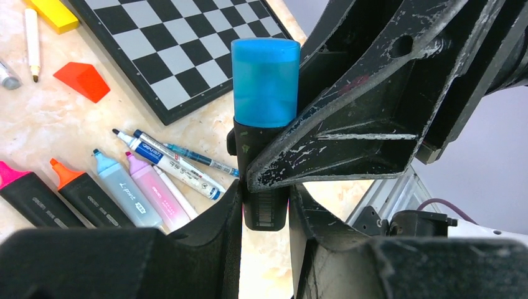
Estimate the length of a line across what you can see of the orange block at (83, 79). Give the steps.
True size ≈ 3.1 cm
Edge pixels: (76, 90), (92, 66)
Apparent size = √((92 - 76)² + (90 - 66)²) = 29 px
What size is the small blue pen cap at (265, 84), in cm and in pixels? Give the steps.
True size ≈ 3.3 cm
Edge pixels: (265, 38), (265, 127)
Apparent size = 127 - 38 = 89 px
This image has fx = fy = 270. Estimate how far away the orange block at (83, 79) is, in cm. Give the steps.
Distance = focal length · true size / apparent size = 270 · 3.1 / 29 = 28.9 cm
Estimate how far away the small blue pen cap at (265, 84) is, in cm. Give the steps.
Distance = focal length · true size / apparent size = 270 · 3.3 / 89 = 10.0 cm
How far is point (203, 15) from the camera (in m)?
0.402
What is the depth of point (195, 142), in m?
0.348
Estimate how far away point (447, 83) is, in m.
0.105
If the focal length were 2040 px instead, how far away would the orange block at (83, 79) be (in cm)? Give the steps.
Distance = focal length · true size / apparent size = 2040 · 3.1 / 29 = 218.1 cm
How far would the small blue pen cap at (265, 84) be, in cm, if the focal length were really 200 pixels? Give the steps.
Distance = focal length · true size / apparent size = 200 · 3.3 / 89 = 7.4 cm
